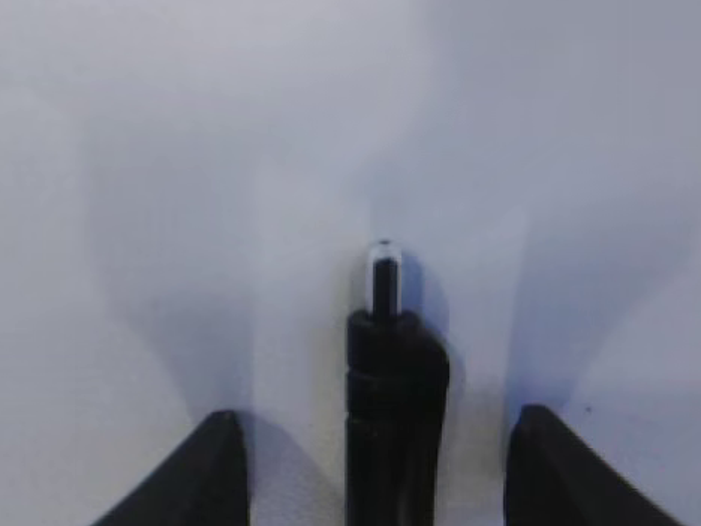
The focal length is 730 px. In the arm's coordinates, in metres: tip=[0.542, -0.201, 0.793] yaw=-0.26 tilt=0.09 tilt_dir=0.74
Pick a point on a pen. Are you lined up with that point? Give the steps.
Pen: at (393, 439)
Where the gripper would land: (373, 429)
Offset right in the image ≈ 0.002 m
Offset up in the image ≈ 0.004 m
Image right, in the arm's axes = (cos(yaw), sin(yaw)) = (cos(-0.26), sin(-0.26)) = (0.966, -0.257)
Image up, in the arm's axes = (-sin(yaw), cos(yaw)) = (0.257, 0.966)
Move = offset right * image right + offset up * image up = 0.002 * (0.966, -0.257) + 0.004 * (0.257, 0.966) = (0.003, 0.003) m
New position = tip + move = (0.542, -0.201) + (0.003, 0.003) = (0.545, -0.198) m
Distance to move = sqrt(0.003^2 + 0.003^2) = 0.004 m
Lined up (within 0.02 m)? 0.004 < 0.02, so yes
